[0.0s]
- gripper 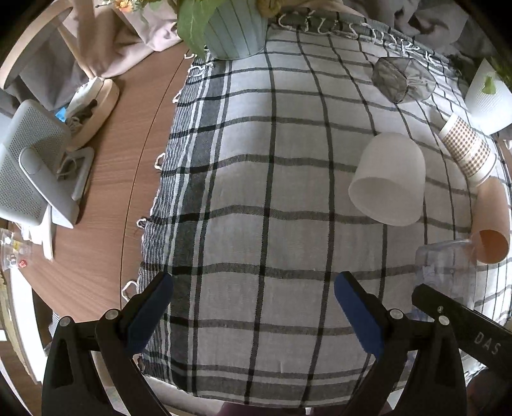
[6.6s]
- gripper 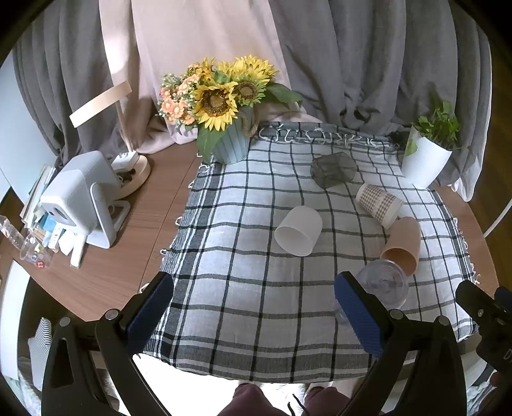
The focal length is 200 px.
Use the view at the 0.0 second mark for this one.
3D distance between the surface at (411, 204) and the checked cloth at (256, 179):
14 centimetres.
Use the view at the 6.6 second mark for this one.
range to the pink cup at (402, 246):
25 centimetres.
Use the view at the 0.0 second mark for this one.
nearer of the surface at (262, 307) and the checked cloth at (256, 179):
The surface at (262, 307).
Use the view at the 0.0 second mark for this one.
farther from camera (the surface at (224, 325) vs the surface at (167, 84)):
The surface at (167, 84).
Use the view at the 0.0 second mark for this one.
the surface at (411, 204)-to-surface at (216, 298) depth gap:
6 centimetres.
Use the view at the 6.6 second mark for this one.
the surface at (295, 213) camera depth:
31 centimetres.
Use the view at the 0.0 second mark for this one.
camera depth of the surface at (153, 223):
19 centimetres.
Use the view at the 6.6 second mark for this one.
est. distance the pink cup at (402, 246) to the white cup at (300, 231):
18 centimetres.
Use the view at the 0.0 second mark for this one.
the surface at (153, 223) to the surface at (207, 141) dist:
11 centimetres.
